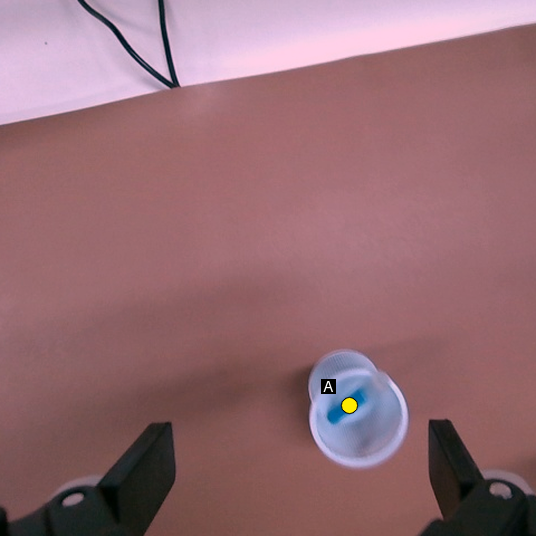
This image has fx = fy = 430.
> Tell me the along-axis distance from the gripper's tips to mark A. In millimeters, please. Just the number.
266
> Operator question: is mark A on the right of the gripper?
yes
